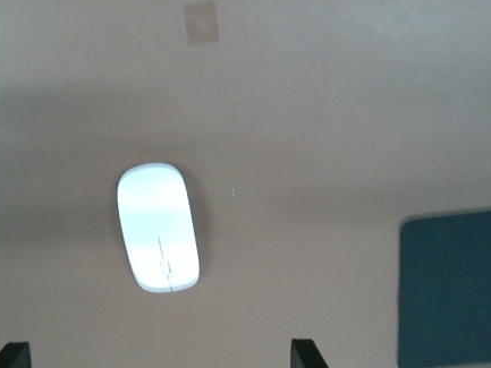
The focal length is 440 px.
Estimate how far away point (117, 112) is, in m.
0.350
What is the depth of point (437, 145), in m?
0.355
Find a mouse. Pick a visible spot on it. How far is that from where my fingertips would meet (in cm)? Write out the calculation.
Where the fingertips would meet: at (163, 348), depth ≈ 16.4 cm
Mouse: at (158, 228), depth ≈ 36.1 cm
Forward = object depth − fingertip depth = 36.1 − 16.4 = 19.7 cm
Right of the fingertips ≈ -1.6 cm
Down from the fingertips ≈ -2.5 cm
Straight-line distance = √(forward² + right² + down²) = √(19.7² + (-1.6)² + (-2.5)²) = 19.9 cm
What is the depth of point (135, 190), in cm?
35.4
